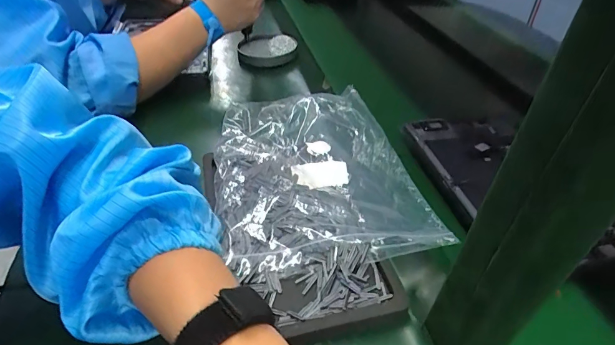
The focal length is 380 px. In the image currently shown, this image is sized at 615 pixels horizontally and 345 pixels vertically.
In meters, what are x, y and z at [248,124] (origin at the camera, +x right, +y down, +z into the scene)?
(-0.083, -0.067, 0.538)

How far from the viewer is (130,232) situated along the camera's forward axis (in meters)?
0.212

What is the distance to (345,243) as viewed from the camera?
0.346m

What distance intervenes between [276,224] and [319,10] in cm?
73.1

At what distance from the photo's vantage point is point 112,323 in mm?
229

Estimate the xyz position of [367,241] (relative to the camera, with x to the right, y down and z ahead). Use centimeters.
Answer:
(5.6, 6.5, 35.4)

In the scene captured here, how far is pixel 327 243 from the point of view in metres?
0.348

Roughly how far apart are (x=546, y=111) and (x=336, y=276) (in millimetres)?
218

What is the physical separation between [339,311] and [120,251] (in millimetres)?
174

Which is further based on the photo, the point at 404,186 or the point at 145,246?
the point at 404,186

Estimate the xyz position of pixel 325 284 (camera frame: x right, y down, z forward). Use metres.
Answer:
(0.016, 0.098, 0.330)

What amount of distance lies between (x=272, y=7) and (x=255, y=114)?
503 mm

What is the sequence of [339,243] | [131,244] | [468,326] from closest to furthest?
1. [131,244]
2. [468,326]
3. [339,243]

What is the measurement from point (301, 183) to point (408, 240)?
0.138 meters

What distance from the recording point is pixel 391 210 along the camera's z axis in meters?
0.395

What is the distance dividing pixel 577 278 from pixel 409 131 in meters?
0.252

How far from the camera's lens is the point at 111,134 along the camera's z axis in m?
0.264

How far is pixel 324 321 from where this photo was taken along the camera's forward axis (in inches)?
11.67

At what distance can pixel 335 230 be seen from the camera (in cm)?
35.7

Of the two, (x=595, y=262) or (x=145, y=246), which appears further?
(x=595, y=262)

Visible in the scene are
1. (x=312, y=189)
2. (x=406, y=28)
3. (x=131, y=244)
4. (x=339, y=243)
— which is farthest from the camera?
(x=406, y=28)

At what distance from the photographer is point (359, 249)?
1.145 feet

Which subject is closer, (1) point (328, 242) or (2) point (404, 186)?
(1) point (328, 242)
